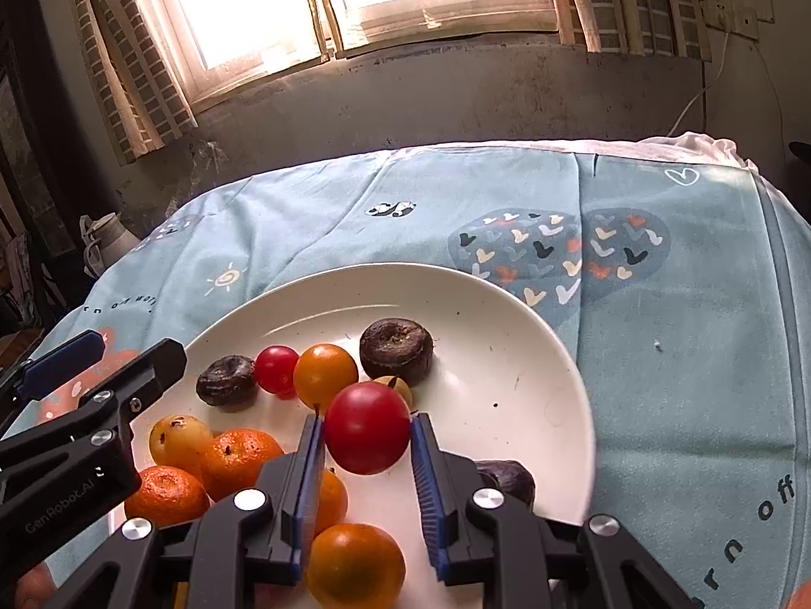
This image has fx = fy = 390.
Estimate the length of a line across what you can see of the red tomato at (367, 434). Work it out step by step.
Actual size ≈ 3.0 cm
Endpoints: (367, 381), (367, 474)
Apparent size = 474 − 381 = 93 px
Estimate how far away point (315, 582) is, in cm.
11.9
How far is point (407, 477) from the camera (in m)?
0.18
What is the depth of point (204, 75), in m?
0.96
